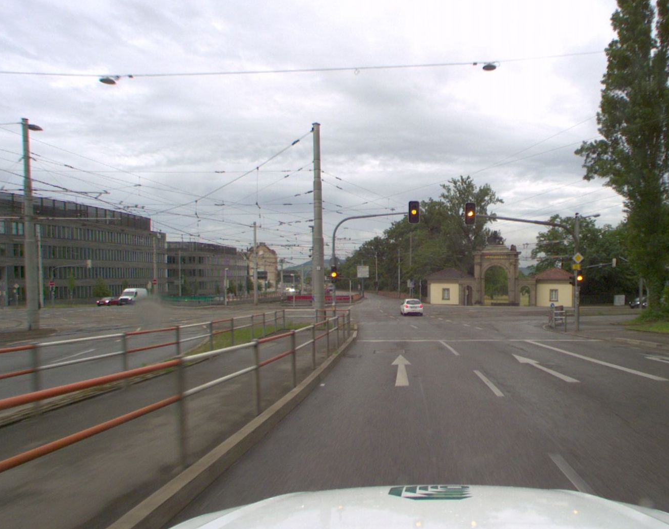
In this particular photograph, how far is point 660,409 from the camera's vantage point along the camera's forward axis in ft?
20.1

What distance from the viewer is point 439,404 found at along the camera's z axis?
7.31 meters

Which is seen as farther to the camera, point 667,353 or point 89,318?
point 89,318

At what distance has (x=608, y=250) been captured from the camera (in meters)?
65.1

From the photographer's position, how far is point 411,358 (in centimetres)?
1335

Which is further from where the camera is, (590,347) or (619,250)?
(619,250)

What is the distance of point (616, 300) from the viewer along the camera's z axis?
221 feet

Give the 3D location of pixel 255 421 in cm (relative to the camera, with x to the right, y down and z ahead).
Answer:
(-93, 195, 633)

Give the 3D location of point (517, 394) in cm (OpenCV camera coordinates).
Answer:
(307, 213, 770)

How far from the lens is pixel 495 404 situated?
6993mm

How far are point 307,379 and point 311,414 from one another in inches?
105

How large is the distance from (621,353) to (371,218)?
44.0ft

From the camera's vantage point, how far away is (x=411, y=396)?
793cm

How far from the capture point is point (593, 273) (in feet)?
214

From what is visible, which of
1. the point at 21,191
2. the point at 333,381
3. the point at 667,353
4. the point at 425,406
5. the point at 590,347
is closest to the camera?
the point at 425,406

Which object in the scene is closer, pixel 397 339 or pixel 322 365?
pixel 322 365

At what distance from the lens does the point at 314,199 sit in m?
25.5

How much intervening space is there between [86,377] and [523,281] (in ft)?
212

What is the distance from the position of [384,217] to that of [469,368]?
13626mm

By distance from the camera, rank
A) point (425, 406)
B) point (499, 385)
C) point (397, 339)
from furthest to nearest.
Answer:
1. point (397, 339)
2. point (499, 385)
3. point (425, 406)

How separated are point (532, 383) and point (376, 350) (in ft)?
23.8

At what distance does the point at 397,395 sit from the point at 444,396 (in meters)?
0.82

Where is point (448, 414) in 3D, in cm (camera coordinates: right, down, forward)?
(164, 209, 669)
